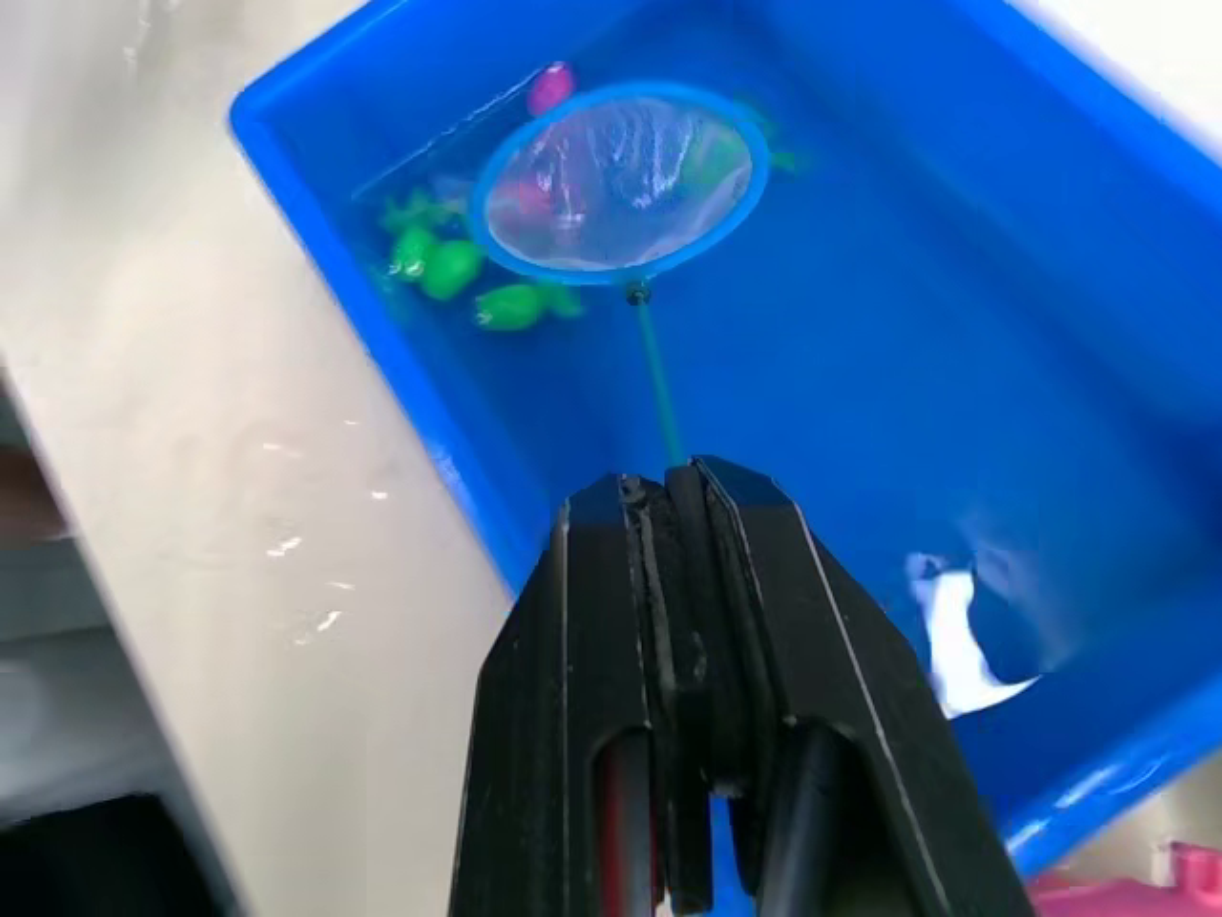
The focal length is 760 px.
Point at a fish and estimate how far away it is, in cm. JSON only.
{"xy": [443, 264], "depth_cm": 25.4}
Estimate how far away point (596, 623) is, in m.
0.062
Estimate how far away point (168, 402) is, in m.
0.308
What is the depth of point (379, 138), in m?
0.260
